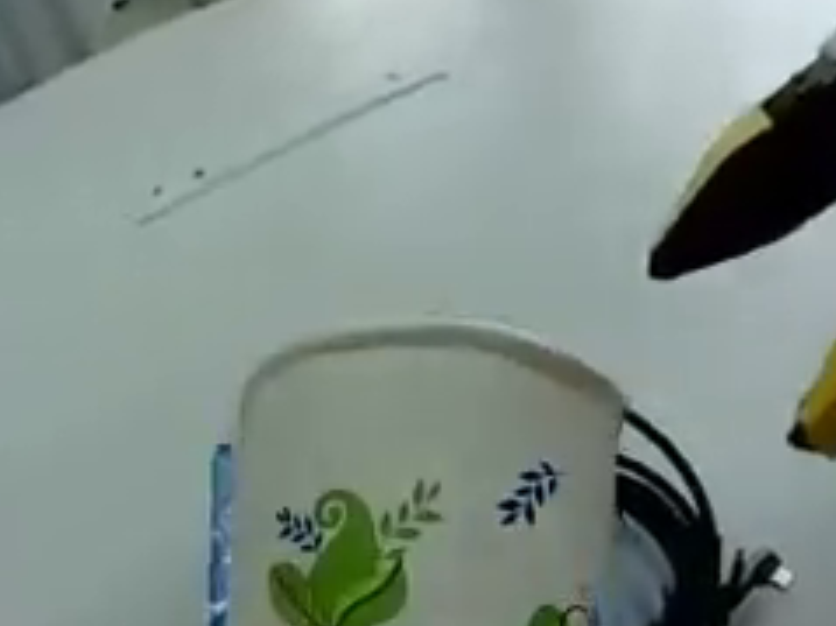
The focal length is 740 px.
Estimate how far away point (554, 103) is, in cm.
52.4
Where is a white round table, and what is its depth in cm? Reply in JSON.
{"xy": [330, 222], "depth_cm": 44.7}
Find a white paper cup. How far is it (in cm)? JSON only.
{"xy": [428, 599], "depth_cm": 9.5}
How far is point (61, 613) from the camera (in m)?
0.272
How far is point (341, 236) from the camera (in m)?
0.435
